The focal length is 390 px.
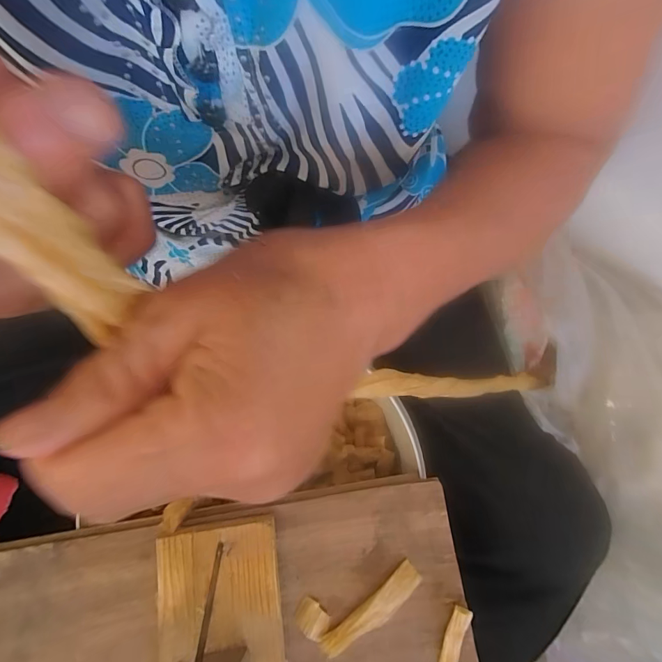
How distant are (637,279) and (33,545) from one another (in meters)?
0.645

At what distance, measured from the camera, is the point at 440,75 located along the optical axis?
0.557ft

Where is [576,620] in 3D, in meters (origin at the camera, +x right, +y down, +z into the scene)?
(0.237, 0.279, 0.379)

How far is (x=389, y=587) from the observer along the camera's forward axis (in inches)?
12.02

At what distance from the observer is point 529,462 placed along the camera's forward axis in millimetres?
349

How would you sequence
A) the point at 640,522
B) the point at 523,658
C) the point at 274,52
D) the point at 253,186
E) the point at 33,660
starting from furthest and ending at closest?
the point at 523,658 > the point at 640,522 > the point at 33,660 > the point at 253,186 > the point at 274,52

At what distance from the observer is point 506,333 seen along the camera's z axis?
0.373 meters

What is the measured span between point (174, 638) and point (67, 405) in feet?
0.920

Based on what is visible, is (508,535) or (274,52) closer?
(274,52)

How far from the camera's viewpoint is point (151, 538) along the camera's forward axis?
31.4 centimetres

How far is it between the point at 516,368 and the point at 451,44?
0.292 m

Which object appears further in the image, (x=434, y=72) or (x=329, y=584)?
(x=329, y=584)

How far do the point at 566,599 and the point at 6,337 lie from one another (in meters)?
0.565

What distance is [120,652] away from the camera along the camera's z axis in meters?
0.297

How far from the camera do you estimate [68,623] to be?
301 mm

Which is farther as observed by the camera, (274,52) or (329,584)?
(329,584)

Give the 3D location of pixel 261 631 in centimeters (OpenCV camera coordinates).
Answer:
(-5.1, 21.9, 28.6)

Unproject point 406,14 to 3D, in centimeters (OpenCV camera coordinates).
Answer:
(2.9, -12.2, 15.2)

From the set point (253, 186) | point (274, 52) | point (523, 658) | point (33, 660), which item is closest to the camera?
point (274, 52)

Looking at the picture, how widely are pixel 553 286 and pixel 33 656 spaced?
19.52 inches

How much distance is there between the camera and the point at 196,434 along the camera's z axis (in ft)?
0.286

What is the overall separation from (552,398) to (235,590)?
0.309 meters

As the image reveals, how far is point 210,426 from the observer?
88 millimetres
